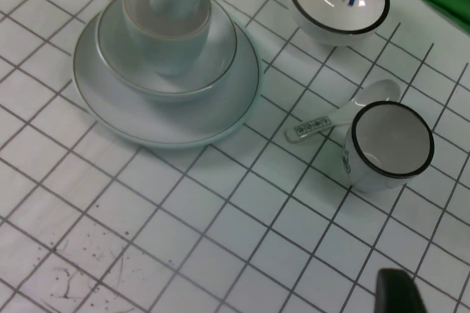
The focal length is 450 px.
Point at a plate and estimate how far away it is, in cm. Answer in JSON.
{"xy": [162, 125], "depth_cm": 44.0}
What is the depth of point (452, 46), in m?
0.59
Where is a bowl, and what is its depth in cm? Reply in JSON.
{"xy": [339, 18], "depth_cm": 52.2}
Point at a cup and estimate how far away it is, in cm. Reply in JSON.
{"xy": [387, 155], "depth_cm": 45.6}
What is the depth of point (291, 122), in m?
0.49
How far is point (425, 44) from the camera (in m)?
0.58
